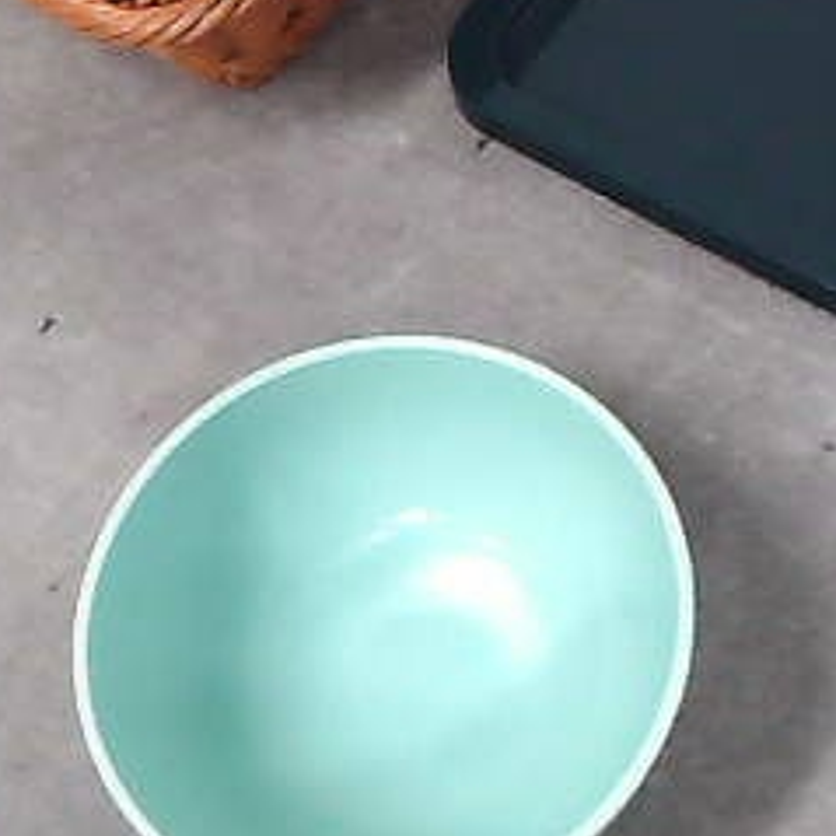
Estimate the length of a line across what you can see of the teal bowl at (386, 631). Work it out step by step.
Real size ≈ 11.8 cm
Edges: (75, 633), (690, 633)
Size in the image = 690 − 75 = 615 px
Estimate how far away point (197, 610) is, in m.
0.345
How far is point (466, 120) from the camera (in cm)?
40.4
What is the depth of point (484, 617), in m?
0.347
